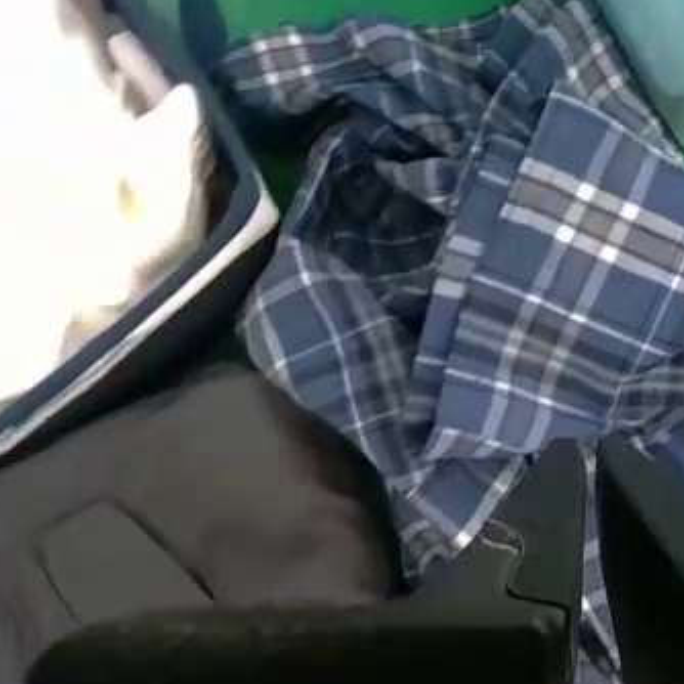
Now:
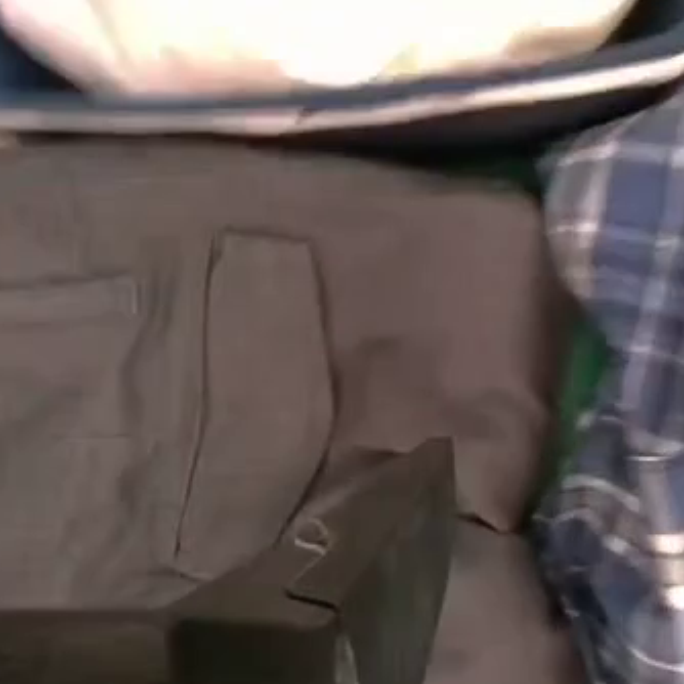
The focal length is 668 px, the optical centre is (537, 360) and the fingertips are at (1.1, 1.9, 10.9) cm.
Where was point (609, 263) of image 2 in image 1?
[306, 379]
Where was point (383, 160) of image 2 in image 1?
[113, 409]
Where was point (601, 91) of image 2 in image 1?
[218, 274]
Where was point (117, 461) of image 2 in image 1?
out of view
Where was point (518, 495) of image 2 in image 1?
[375, 570]
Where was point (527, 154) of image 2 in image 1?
[228, 330]
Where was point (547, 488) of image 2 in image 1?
[400, 550]
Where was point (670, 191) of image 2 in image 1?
[316, 303]
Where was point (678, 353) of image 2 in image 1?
[386, 409]
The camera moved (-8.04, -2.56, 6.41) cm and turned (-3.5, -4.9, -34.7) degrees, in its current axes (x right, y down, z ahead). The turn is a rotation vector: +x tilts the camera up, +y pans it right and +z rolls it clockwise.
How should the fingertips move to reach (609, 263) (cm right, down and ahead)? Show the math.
Match in image 1: (306, 379)
Lens distortion: small
Corrected for the turn = (306, 379) rotated by (3.5, 4.9, 34.7) degrees = (405, 225)
Shift in x = 405 - 609 = -204 px
Pixels from centre = 405 - 537 = -132 px
Depth = (focal length * move right - pixels from centre * move ahead) / shift = (668 * (-8.04) - (-132) * 6.41) / (-204) = (-5370.72 - (-846.12)) / (-204) = -4524.6 / (-204) = 22.2 cm
Right of the camera = (x - centre x) * depth / focal length = (609 - 537) * 22.2 / 668 = 2.4 cm
Down from the camera = (y - centre y) * depth / focal length = (263 - 360) * 22.2 / 668 = -3.2 cm
From the fingertips = (right, down, depth) - fingertips = (2.4, -3.2, 22.2) - (1.1, 1.9, 10.9) = (1.3, -5.1, 11.3) cm
Is that point where the fingertips would close? no
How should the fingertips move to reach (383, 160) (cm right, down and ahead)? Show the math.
Match in image 1: (113, 409)
Lens distortion: small
Corrected for the turn = (113, 409) rotated by (3.5, 4.9, 34.7) degrees = (240, 145)
Shift in x = 240 - 383 = -143 px
Pixels from centre = 240 - 537 = -297 px
Depth = (focal length * move right - pixels from centre * move ahead) / shift = (668 * (-8.04) - (-297) * 6.41) / (-143) = (-5370.72 - (-1903.77)) / (-143) = -3466.95 / (-143) = 24.2 cm
Right of the camera = (x - centre x) * depth / focal length = (383 - 537) * 24.2 / 668 = -5.6 cm
Down from the camera = (y - centre y) * depth / focal length = (160 - 360) * 24.2 / 668 = -7.2 cm
From the fingertips = (right, down, depth) - fingertips = (-5.6, -7.2, 24.2) - (1.1, 1.9, 10.9) = (-6.7, -9.1, 13.3) cm
Is that point where the fingertips would close? no
